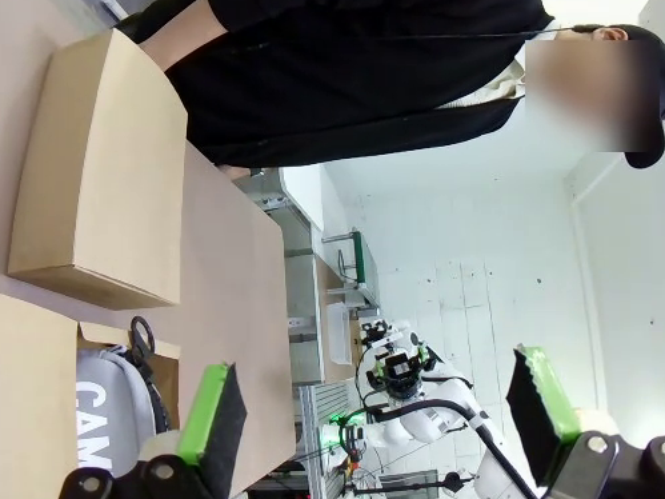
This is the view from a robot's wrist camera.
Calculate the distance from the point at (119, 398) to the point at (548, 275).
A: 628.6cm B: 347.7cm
B

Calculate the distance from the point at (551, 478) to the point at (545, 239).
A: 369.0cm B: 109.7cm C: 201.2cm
A

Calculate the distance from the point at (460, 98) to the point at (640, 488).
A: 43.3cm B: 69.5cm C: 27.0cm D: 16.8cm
B

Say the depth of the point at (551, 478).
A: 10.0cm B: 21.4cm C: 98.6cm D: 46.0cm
A

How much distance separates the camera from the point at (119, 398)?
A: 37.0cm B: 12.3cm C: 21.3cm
A

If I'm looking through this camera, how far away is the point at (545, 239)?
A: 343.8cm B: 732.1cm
A

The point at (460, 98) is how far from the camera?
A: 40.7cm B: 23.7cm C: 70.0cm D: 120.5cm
C

